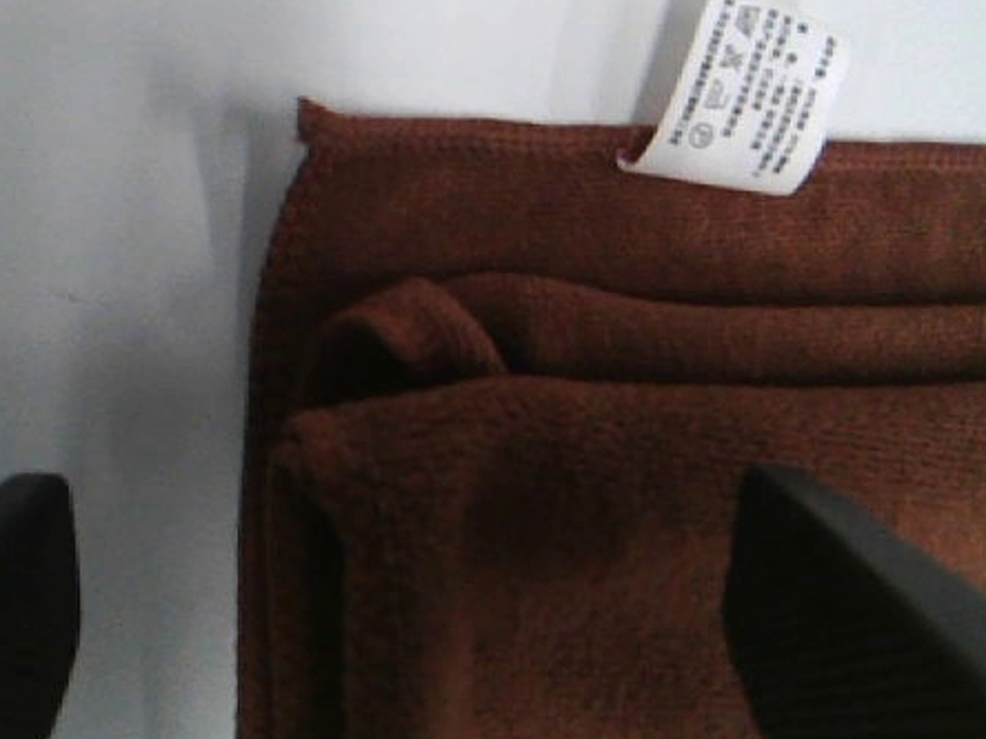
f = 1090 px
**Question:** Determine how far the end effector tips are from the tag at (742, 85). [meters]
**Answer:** 0.083 m

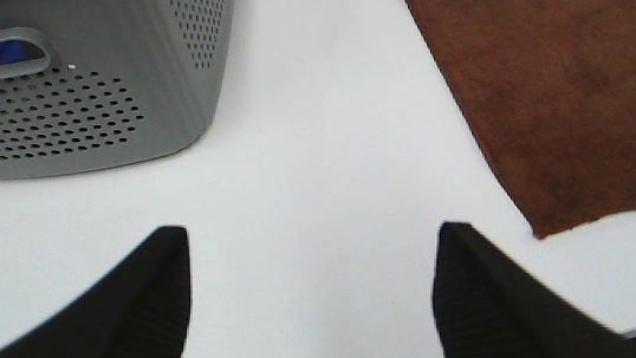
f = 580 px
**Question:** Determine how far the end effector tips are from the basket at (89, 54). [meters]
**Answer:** 0.283 m

